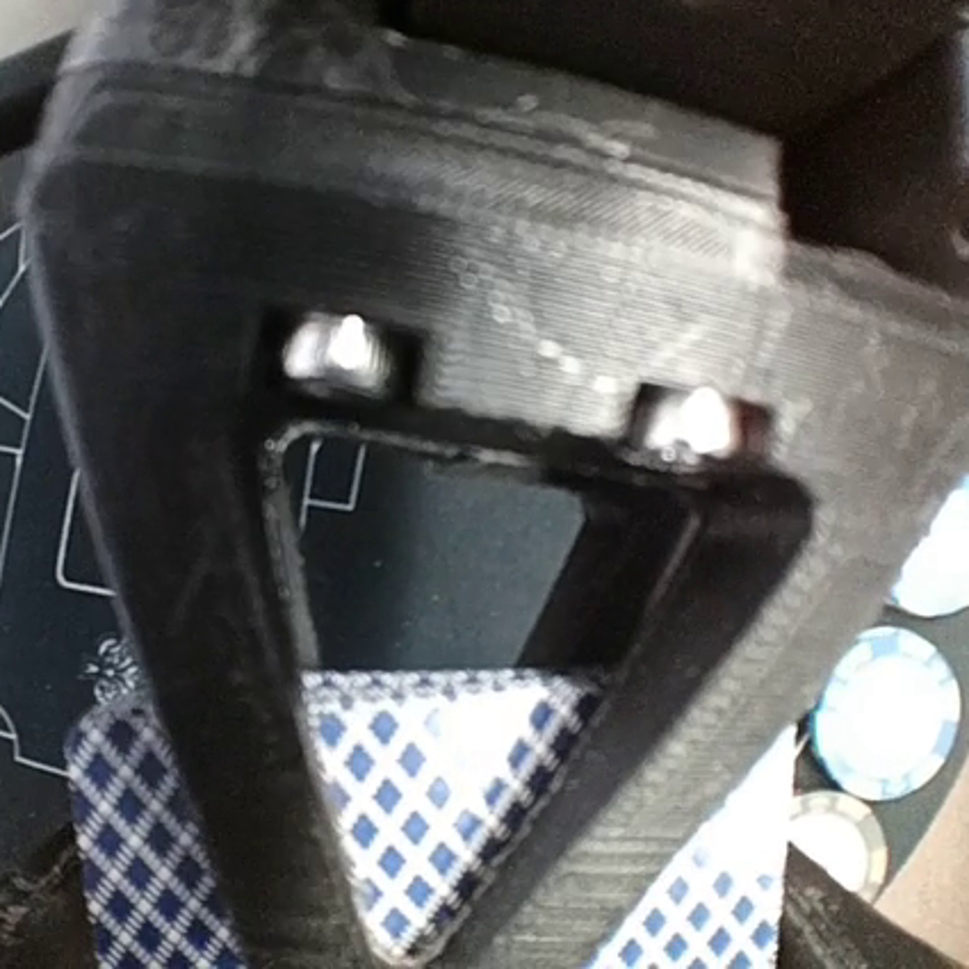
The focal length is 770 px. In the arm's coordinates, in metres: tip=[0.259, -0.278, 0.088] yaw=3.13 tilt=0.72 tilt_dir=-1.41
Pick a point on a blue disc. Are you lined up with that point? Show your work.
Blue disc: at (888, 712)
Where the gripper would land if lowered vertically: (419, 842)
Gap right in the image ≈ 0.101 m
Gap up in the image ≈ 0.008 m
Image right, in the arm's axes = (cos(yaw), sin(yaw)) = (cos(3.13), sin(3.13)) = (-1.000, 0.012)
Image up, in the arm's axes = (-sin(yaw), cos(yaw)) = (-0.012, -1.000)
Move = gap right × image right + gap up × image up = 0.101 × (-1.000, 0.012) + 0.008 × (-0.012, -1.000) = (-0.101, -0.007) m
Goal = tip + move = (0.259, -0.278) + (-0.101, -0.007) = (0.158, -0.285) m
Distance to move = √((-0.101)² + (-0.007)²) = 0.101 m
Lined up (within 0.02 m)? 0.101 ≥ 0.02, so no
